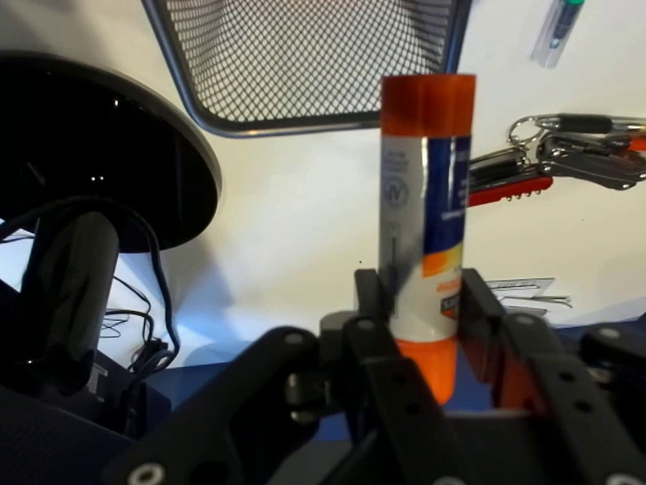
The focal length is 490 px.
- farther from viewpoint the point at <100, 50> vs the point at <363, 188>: point at <363, 188>
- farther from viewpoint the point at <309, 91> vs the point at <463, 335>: point at <309, 91>
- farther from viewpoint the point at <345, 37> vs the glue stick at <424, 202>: point at <345, 37>
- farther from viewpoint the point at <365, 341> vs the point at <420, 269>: point at <420, 269>
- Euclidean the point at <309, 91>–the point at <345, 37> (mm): 28
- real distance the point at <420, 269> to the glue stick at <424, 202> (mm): 20
